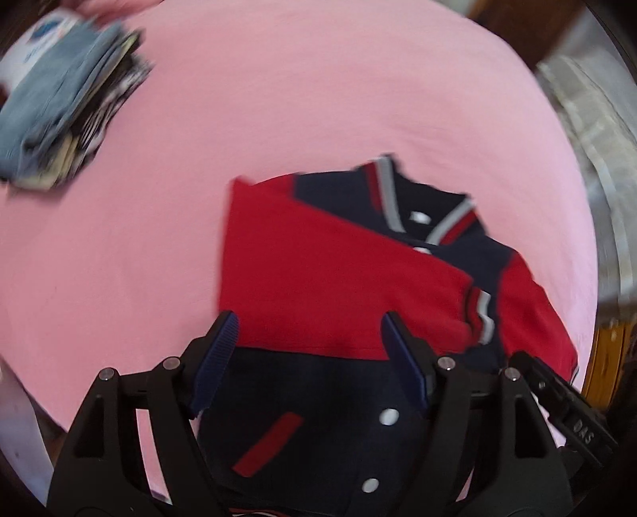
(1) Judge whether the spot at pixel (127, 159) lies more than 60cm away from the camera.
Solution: No.
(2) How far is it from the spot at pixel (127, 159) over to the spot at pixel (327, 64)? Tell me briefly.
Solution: roughly 38.3cm
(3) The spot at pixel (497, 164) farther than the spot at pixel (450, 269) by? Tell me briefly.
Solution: Roughly 10.0cm.
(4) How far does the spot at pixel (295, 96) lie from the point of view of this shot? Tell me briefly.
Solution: Depth: 31.6cm.
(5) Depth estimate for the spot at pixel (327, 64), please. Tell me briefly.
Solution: 35.0cm or so.
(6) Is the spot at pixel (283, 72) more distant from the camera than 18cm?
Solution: Yes.
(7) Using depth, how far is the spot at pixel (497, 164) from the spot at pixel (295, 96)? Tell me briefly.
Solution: My estimate is 36.0cm.
